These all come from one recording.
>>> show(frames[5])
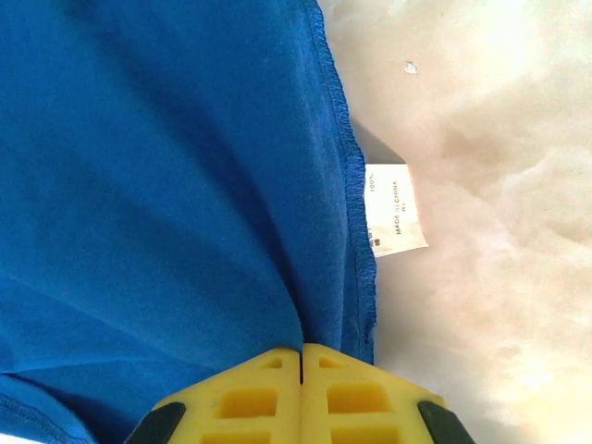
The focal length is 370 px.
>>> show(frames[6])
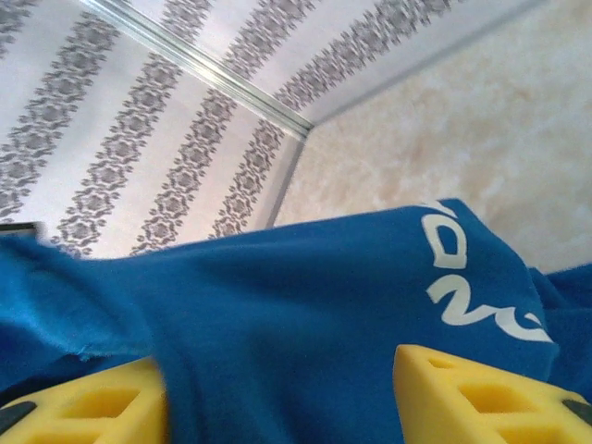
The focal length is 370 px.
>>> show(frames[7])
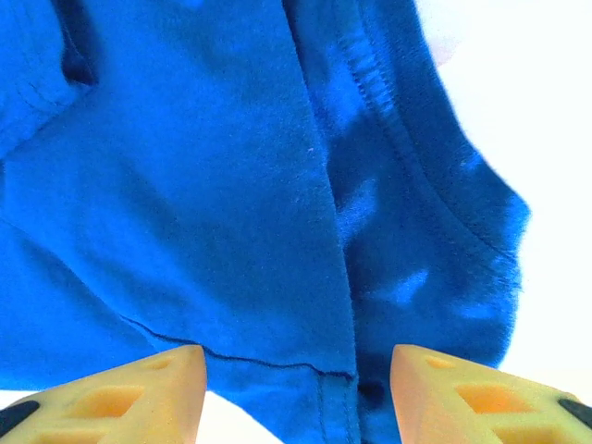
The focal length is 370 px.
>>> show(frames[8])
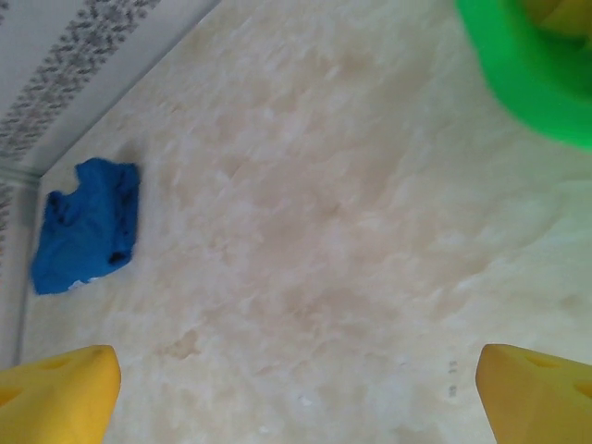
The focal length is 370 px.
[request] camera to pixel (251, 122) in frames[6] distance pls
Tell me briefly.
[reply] Close to 33.7 in.
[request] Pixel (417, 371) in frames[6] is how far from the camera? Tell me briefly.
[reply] 3.1 in, roughly.
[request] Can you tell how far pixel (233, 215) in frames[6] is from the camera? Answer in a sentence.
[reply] Its depth is about 32.7 in.
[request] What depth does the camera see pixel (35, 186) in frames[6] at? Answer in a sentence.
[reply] It's about 25.9 in away.
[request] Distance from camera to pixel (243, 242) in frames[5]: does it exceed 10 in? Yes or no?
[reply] no
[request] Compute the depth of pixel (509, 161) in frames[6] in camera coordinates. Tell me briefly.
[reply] Maybe 13.5 in.
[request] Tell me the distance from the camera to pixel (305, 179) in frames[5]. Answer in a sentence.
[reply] It's roughly 5.0 in from the lens.
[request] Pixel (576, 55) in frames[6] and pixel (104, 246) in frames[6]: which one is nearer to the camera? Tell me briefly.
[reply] pixel (576, 55) in frames[6]
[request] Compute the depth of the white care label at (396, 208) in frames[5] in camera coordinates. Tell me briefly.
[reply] Roughly 5.2 in.
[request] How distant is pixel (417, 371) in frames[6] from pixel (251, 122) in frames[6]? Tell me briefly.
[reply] 32.9 in
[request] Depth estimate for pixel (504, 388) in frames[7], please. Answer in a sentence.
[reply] Pixel (504, 388) in frames[7] sits about 2.7 in away.
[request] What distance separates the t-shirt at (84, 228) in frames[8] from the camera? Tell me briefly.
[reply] Maybe 19.6 in.
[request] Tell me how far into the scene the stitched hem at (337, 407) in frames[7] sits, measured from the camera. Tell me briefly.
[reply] Approximately 4.8 in.
